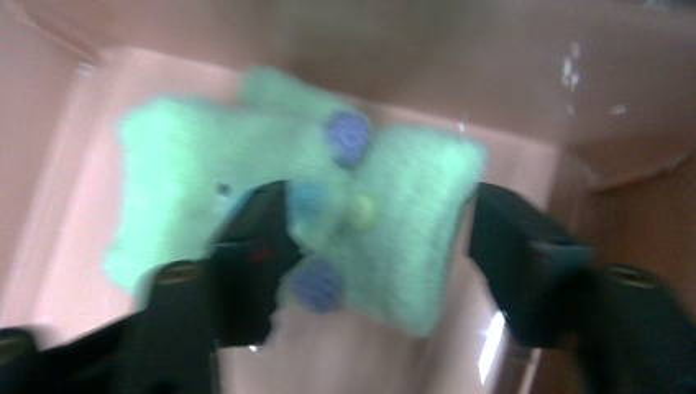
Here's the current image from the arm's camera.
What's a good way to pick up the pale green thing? Pinch a fold of the soft-looking material gently between the fingers and lift it slowly.
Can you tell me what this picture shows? A blurry view of two dark gripper fingers reaching into a brownish-pink box that holds soft-looking pale green fabric and a few small round purple, blue and yellow-green things.
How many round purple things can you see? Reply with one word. Two
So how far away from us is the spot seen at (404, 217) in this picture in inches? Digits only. 3.7
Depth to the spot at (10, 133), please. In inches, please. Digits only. 6.3
